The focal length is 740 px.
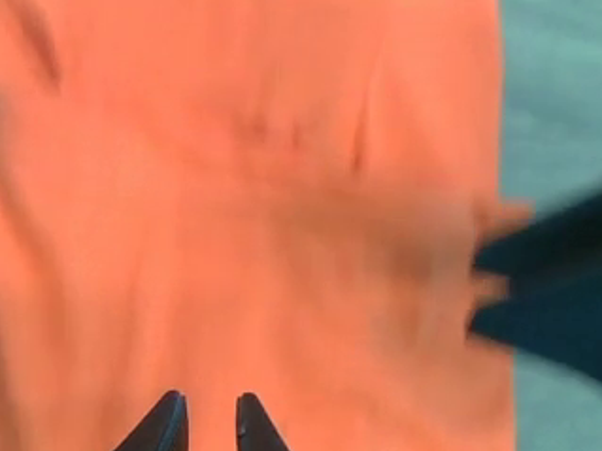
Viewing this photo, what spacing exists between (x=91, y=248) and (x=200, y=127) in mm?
54

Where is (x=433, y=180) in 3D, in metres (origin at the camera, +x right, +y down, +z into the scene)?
(0.051, -0.017, 0.299)

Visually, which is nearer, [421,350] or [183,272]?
[183,272]

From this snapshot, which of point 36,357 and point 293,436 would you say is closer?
point 36,357

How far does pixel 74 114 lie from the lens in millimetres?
219

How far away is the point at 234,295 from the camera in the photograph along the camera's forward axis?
247mm

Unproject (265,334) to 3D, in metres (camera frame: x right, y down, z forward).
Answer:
(-0.013, 0.038, 0.253)

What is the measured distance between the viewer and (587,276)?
0.18m

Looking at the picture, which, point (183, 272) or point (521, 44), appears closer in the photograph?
point (183, 272)

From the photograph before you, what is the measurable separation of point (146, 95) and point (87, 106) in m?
0.02

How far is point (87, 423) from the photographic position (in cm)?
21.4

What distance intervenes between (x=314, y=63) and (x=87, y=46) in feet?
0.27

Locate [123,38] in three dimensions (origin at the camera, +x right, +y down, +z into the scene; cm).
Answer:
(-5.5, -5.7, 23.3)

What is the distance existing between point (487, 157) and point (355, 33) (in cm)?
7.8

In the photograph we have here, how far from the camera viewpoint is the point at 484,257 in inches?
8.55

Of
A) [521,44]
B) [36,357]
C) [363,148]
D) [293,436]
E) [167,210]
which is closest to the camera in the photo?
[36,357]

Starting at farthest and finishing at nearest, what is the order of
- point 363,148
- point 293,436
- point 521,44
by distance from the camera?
point 521,44 → point 363,148 → point 293,436

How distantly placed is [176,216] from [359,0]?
0.11 meters

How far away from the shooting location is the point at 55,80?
21.9 cm

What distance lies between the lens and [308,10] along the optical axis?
0.28 meters

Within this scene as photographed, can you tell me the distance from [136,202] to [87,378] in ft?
0.18

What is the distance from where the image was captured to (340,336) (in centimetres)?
27.0

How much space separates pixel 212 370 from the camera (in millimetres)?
240
